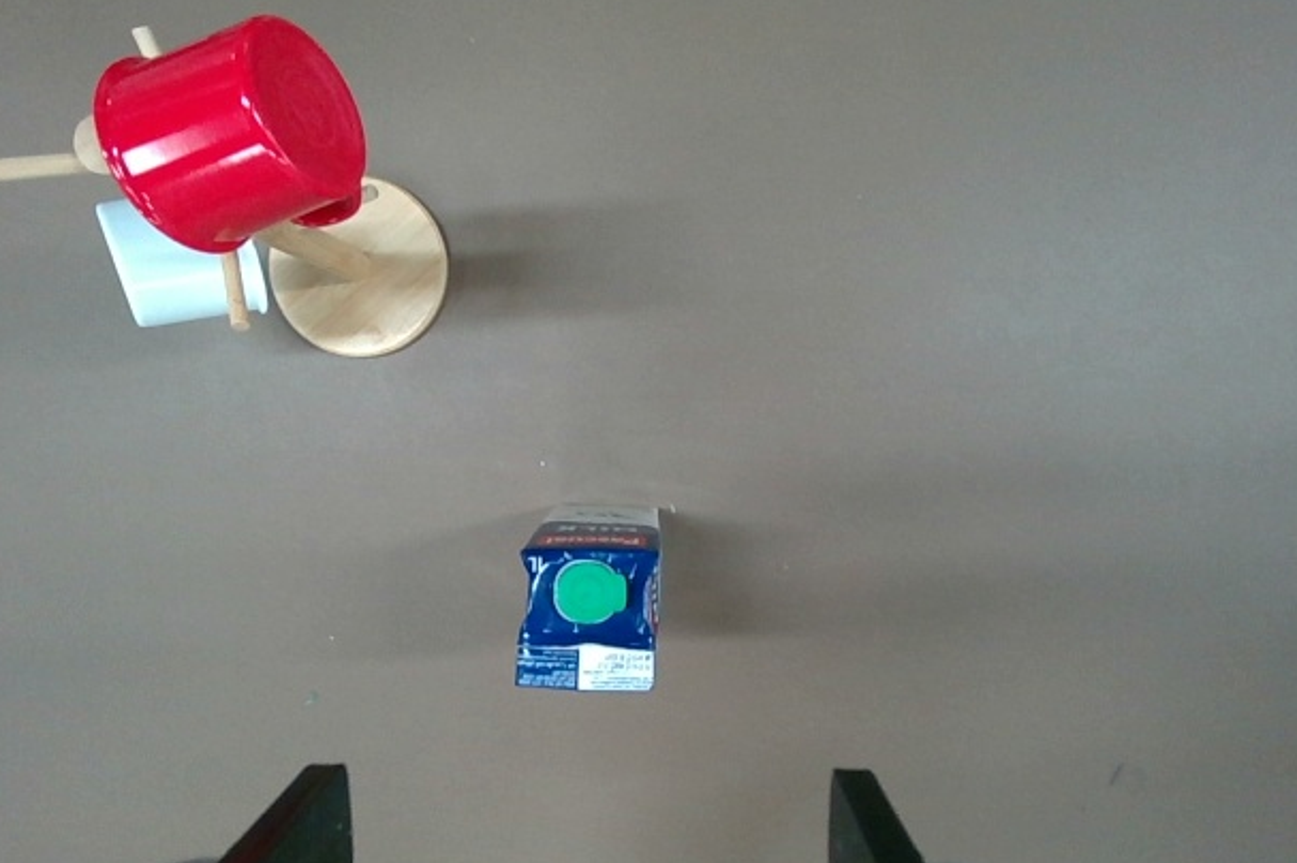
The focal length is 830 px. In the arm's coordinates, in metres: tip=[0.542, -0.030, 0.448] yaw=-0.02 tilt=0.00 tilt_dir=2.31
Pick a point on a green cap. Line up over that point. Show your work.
Green cap: pixel (588, 588)
Going straight down, the gripper lands at: (623, 586)
Error right in the image ~ -0.017 m
Error up in the image ~ -0.001 m
Image right, in the arm's axes = (cos(yaw), sin(yaw)) = (cos(-0.02), sin(-0.02)) = (1.000, -0.020)
Image up, in the arm's axes = (-sin(yaw), cos(yaw)) = (0.020, 1.000)
Move = error right * image right + error up * image up = -0.017 * (1.000, -0.020) + (-0.001) * (0.020, 1.000) = (-0.017, -0.001) m
Target = tip + move = (0.542, -0.030) + (-0.017, -0.001) = (0.525, -0.031) m
Distance to move = sqrt((-0.017)**2 + (-0.001)**2) = 0.017 m
Lined up before the move (within 0.02 m)? 0.017 < 0.02, so yes
